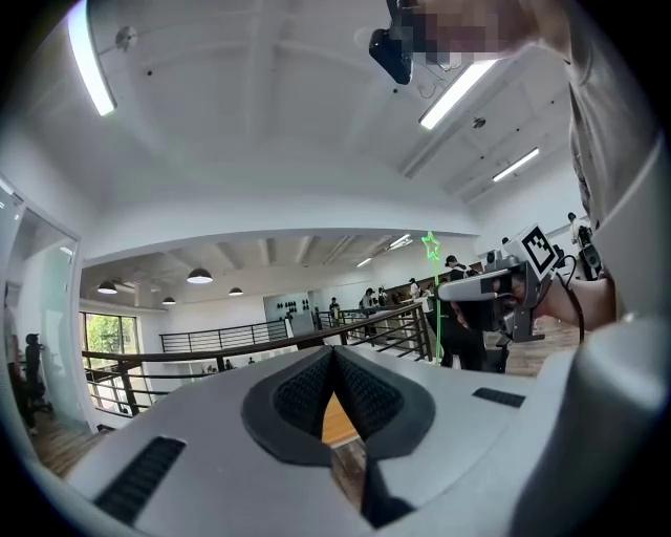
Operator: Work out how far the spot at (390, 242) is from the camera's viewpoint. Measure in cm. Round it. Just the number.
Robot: 564
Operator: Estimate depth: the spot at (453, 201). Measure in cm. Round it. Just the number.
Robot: 336
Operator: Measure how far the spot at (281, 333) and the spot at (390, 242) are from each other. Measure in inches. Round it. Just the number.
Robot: 237
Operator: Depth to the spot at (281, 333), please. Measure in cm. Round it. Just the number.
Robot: 670
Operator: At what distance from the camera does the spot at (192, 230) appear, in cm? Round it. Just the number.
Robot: 130
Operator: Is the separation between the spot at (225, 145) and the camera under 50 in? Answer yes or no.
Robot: No.
